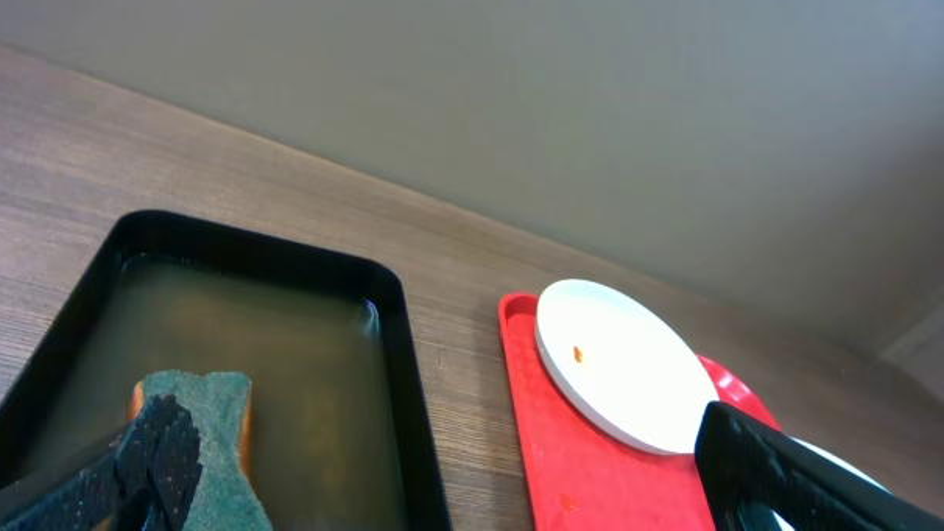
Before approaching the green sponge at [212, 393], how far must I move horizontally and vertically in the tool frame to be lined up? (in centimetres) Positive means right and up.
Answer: (-11.2, -9.5)
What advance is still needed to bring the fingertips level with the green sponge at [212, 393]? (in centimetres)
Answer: 11.6
